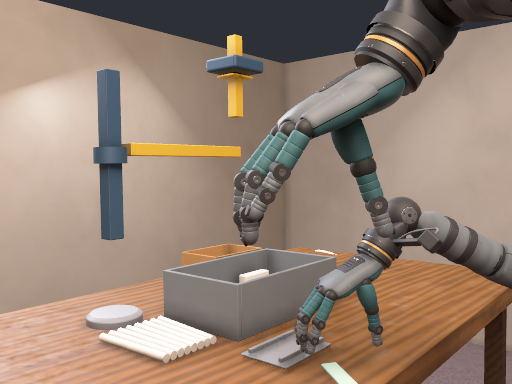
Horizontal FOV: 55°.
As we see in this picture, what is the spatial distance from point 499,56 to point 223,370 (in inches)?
107.24

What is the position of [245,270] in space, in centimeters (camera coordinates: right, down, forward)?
(-2.7, 20.2, 125.8)

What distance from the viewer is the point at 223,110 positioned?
3316 millimetres

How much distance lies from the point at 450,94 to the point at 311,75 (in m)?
1.05

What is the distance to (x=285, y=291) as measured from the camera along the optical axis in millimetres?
1039

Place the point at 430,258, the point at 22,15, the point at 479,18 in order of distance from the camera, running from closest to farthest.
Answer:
1. the point at 479,18
2. the point at 22,15
3. the point at 430,258

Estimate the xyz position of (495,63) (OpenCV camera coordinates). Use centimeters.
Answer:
(139.3, -74.7, 284.6)

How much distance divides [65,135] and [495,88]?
94.70 inches

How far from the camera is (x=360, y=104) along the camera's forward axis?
0.36 metres

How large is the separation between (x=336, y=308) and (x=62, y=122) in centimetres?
184.3

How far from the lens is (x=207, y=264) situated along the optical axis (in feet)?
3.79

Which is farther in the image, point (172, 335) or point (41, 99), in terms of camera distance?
point (41, 99)

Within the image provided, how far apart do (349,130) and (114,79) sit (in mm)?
750

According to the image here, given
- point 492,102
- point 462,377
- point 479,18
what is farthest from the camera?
point 492,102

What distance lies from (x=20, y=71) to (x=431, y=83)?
2.35m

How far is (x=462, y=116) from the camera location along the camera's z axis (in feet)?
9.77

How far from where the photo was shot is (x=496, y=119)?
9.371 feet

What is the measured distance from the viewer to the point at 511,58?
279.1cm

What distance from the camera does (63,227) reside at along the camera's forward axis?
245.6 centimetres

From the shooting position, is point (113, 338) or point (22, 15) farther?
point (22, 15)

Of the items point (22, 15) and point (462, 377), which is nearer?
point (22, 15)

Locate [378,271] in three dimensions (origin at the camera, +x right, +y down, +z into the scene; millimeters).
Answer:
(189, 123, 755)

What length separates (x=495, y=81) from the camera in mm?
2850
